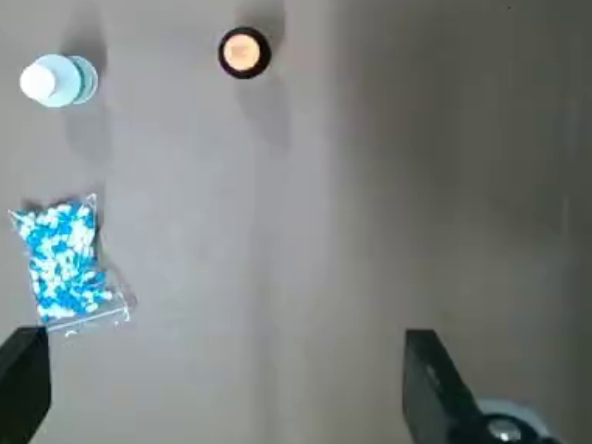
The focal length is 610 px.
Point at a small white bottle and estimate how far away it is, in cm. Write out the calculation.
Position in the image: (58, 81)
Edges: (59, 55), (59, 106)
Span in the image = 106 − 55 = 51 px
Actual span ≈ 4.4 cm
Depth = focal length × actual span / span in the image = 610 × 4.4 / 51 = 52.6 cm
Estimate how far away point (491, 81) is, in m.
0.58
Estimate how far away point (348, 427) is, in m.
0.62
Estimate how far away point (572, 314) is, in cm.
60.5
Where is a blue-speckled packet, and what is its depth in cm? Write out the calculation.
Position in the image: (78, 291)
Edges: (57, 204), (90, 324)
Span in the image = √((90 − 57)² + (324 − 204)²) = 124 px
Actual span ≈ 12.9 cm
Depth = focal length × actual span / span in the image = 610 × 12.9 / 124 = 63.5 cm
